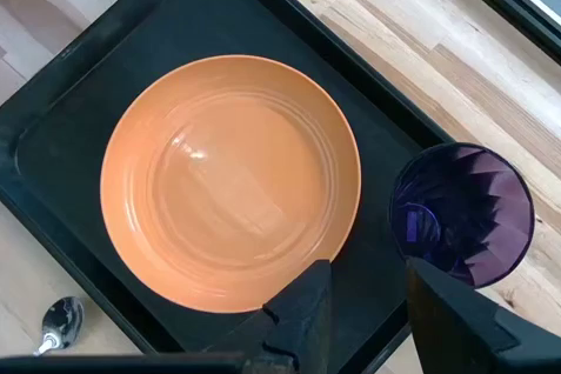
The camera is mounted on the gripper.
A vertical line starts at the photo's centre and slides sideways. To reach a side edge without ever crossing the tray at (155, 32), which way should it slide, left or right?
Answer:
right
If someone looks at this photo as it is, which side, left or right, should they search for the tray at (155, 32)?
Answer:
left
